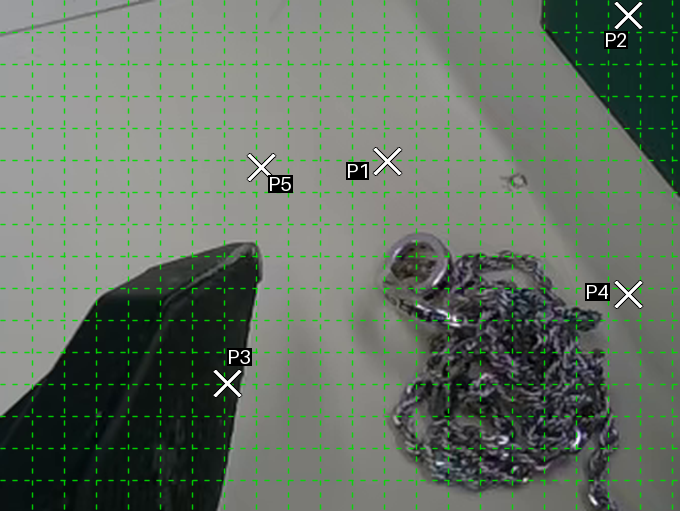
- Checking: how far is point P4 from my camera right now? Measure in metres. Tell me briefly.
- It's roughly 0.128 metres from the lens.
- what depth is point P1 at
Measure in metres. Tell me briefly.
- 0.149 metres, roughly.
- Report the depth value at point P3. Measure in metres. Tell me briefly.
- It's about 0.093 metres away.
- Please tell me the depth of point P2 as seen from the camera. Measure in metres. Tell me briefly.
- Looks like 0.137 metres.
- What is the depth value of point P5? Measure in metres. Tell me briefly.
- It's 0.149 metres away.
